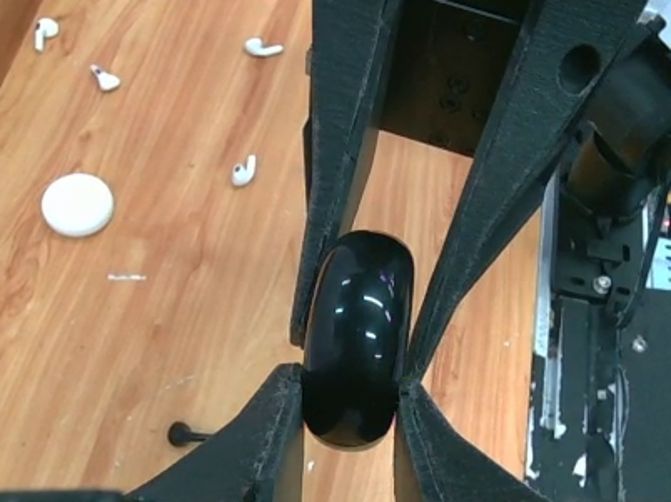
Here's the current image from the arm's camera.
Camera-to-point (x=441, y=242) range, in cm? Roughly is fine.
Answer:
50 cm
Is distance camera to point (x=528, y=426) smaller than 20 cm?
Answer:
no
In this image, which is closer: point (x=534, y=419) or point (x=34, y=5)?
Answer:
point (x=534, y=419)
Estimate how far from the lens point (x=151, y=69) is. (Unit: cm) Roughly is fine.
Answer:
57 cm
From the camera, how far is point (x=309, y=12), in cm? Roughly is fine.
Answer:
63 cm
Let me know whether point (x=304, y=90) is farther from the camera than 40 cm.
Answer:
yes
